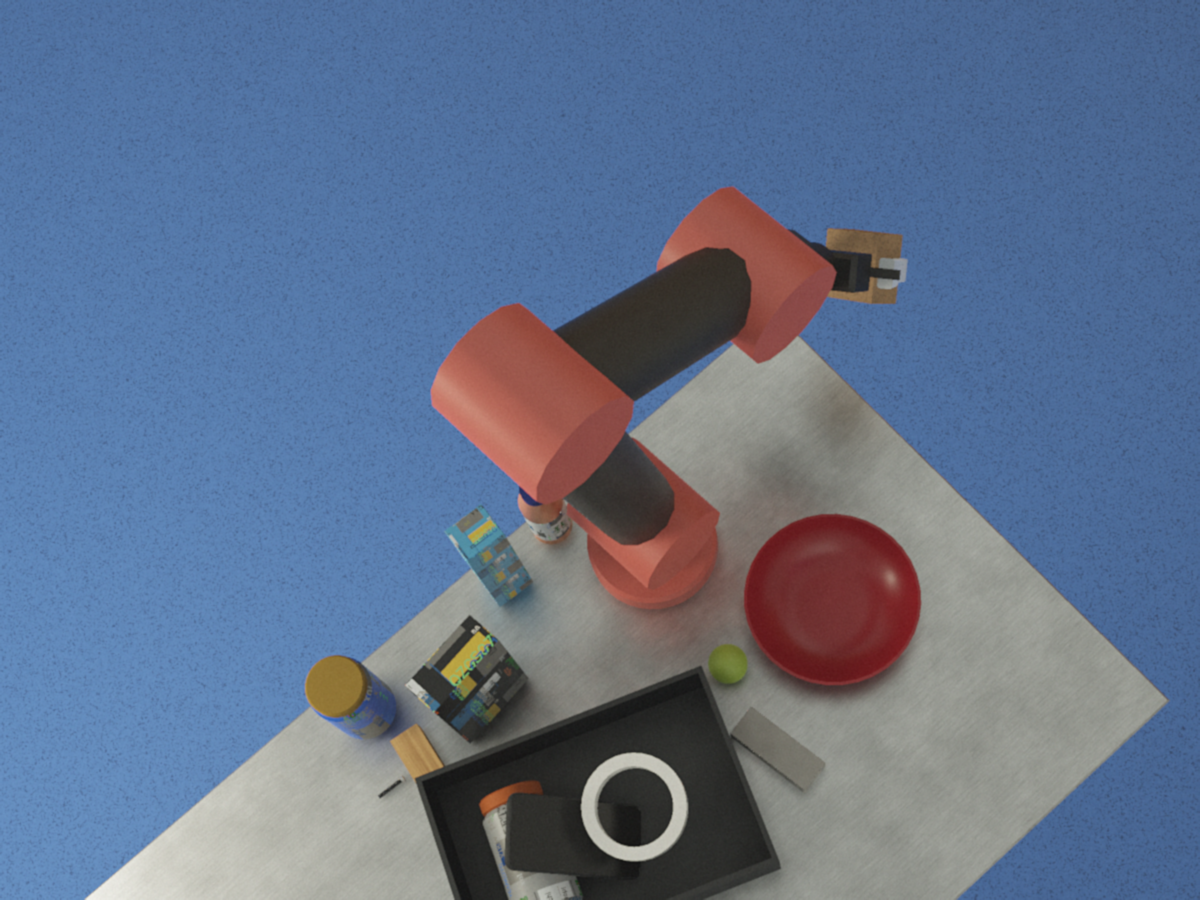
Input: Which has the lower depth value, the spot at pixel 1118,895 or the box @ 468,679?
[A] the spot at pixel 1118,895 [B] the box @ 468,679
Output: B
Input: Which has the lower depth value, the ball @ 727,663 or the spot at pixel 589,378?
[A] the spot at pixel 589,378 [B] the ball @ 727,663
Output: A
Input: Which has the lower depth value, the spot at pixel 891,622 or the spot at pixel 567,310?
[A] the spot at pixel 891,622 [B] the spot at pixel 567,310
Output: A
Input: Which has the lower depth value, the spot at pixel 773,556 or the spot at pixel 369,638?
[A] the spot at pixel 773,556 [B] the spot at pixel 369,638
Output: A
Input: If I'm looking through this camera, how far away is the block @ 416,751?
[A] 1.75 m [B] 3.35 m
Output: A
